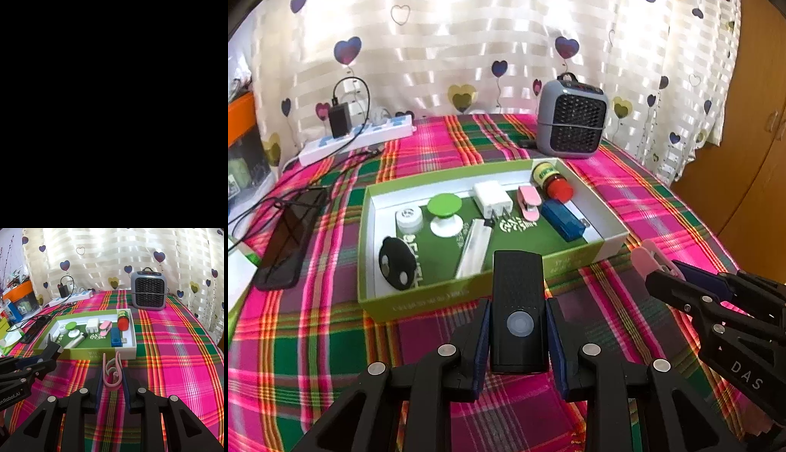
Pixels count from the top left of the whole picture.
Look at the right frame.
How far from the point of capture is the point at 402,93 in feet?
1.40

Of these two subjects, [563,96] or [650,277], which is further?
[563,96]

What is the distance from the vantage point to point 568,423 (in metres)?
0.11

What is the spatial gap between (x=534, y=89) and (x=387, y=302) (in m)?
0.58

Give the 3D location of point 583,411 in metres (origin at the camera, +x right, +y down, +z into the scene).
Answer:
(0.053, 0.128, 0.118)

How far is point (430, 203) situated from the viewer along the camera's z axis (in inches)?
8.37

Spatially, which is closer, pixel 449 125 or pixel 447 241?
pixel 447 241

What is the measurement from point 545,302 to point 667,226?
273 mm

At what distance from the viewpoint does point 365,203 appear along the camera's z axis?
0.20 metres

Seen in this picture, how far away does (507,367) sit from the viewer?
0.09 m

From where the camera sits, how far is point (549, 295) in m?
0.19

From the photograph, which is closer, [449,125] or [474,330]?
[474,330]

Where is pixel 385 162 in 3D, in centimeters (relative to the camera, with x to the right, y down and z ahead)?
(-19.2, -10.4, 32.7)

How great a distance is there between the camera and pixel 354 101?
38.9 cm

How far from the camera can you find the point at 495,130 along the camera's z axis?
45.5 cm

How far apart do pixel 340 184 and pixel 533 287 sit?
325 millimetres

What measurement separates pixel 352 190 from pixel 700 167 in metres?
1.15

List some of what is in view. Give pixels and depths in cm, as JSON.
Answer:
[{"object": "white power strip", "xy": [358, 142], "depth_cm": 36.7}, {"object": "green-topped knob", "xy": [444, 210], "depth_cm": 20.9}, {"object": "grey heater", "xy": [572, 119], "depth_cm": 32.6}, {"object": "green box", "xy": [478, 288], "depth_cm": 16.7}, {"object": "red-capped bottle", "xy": [553, 180], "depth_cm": 26.8}, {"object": "blue drive", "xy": [561, 221], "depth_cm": 23.5}]
